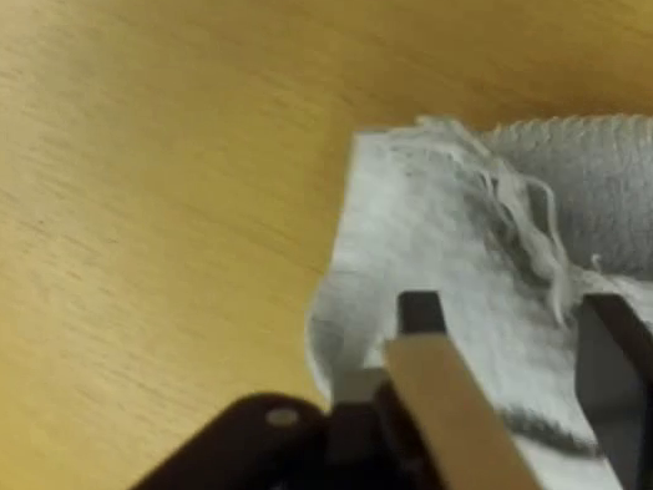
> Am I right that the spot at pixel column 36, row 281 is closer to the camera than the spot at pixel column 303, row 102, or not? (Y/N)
N
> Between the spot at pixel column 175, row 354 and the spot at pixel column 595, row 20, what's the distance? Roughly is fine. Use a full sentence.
The spot at pixel column 595, row 20 lies at a distance from the spot at pixel column 175, row 354 of about 8 inches.
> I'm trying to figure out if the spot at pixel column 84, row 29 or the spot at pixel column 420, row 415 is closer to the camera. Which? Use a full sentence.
Of the spot at pixel column 420, row 415 and the spot at pixel column 84, row 29, the one nearer the lens is the spot at pixel column 420, row 415.
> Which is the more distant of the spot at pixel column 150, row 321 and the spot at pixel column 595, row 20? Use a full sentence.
For the spot at pixel column 150, row 321 versus the spot at pixel column 595, row 20, the deeper object is the spot at pixel column 150, row 321.
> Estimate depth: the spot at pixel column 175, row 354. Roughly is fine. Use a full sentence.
The scene depth at the spot at pixel column 175, row 354 is 14 inches.
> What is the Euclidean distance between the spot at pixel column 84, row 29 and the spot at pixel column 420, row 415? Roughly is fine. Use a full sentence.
The straight-line distance between the spot at pixel column 84, row 29 and the spot at pixel column 420, row 415 is 10 inches.
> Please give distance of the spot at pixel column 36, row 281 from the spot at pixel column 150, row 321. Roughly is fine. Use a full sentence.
The spot at pixel column 36, row 281 and the spot at pixel column 150, row 321 are 2 inches apart.
